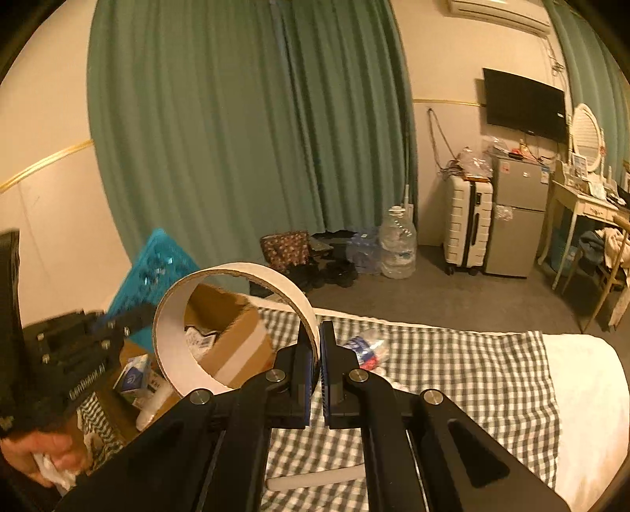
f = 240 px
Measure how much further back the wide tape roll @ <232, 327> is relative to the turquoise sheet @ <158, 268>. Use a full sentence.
The depth gap between the turquoise sheet @ <158, 268> and the farther wide tape roll @ <232, 327> is 116 millimeters.
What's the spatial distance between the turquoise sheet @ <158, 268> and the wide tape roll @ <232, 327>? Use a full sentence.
distance from the turquoise sheet @ <158, 268> to the wide tape roll @ <232, 327> is roughly 144 millimeters
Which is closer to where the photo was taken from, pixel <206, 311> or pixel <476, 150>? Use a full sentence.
Comparing pixel <206, 311> with pixel <476, 150>, the nearer to the camera is pixel <206, 311>.
